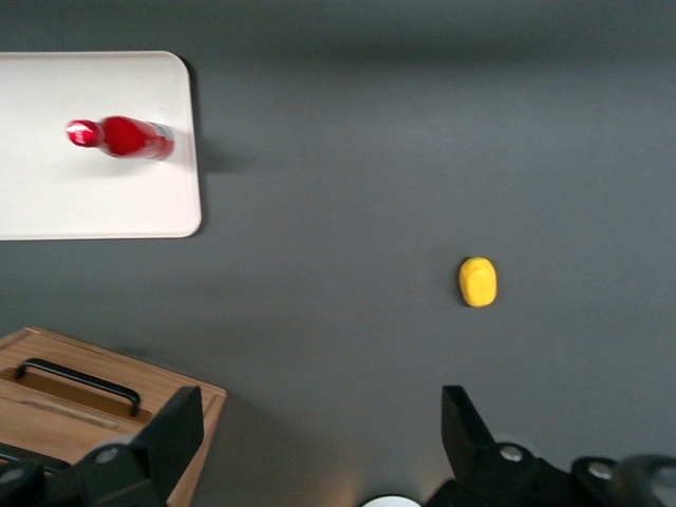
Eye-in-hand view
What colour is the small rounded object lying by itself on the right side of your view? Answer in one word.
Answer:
Yellow
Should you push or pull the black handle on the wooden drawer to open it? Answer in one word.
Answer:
Pull
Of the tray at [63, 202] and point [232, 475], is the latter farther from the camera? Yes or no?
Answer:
Yes
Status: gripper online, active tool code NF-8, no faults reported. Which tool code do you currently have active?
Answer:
My active tool code is NF-8.
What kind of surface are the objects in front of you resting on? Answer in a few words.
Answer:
A plain, dark grey surface
